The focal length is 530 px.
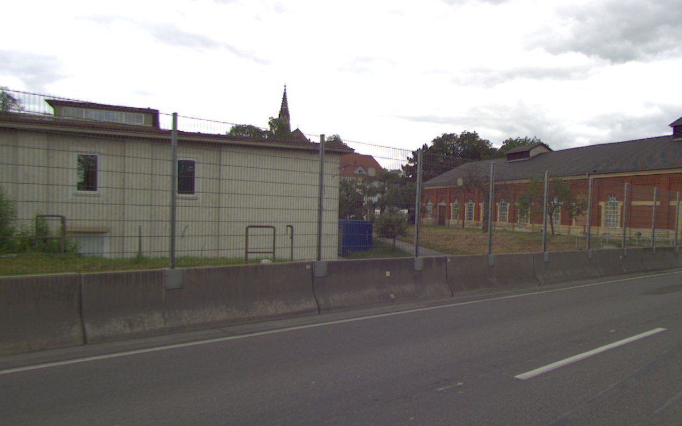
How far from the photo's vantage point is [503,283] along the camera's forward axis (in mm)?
12076

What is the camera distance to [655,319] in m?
8.14

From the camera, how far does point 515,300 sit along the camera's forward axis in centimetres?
1026

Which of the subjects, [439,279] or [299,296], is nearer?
[299,296]

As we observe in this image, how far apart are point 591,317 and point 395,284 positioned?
348 cm

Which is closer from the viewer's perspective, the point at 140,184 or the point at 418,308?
the point at 418,308

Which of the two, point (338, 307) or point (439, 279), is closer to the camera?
point (338, 307)

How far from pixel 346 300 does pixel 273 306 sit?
1.46 meters

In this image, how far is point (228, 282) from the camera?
783 centimetres

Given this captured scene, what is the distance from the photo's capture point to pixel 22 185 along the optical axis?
20479 millimetres

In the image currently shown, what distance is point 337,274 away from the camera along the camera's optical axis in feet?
30.0

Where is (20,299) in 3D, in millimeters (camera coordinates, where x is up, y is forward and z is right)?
(-959, 6215, -3642)

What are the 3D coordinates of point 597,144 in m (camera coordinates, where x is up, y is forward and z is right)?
(6.35, 49.78, 24.74)

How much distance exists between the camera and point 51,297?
6407mm

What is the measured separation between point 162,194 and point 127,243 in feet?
7.52

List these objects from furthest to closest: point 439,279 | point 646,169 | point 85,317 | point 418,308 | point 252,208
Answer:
point 646,169
point 252,208
point 439,279
point 418,308
point 85,317

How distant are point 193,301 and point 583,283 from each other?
1007 cm

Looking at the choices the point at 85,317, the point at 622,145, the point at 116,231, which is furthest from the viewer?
the point at 622,145

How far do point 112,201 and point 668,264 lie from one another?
21.3 metres

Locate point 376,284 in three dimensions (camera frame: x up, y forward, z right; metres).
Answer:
(-1.27, 9.73, 0.66)

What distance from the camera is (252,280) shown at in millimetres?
8107

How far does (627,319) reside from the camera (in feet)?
26.5

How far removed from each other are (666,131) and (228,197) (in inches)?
1527
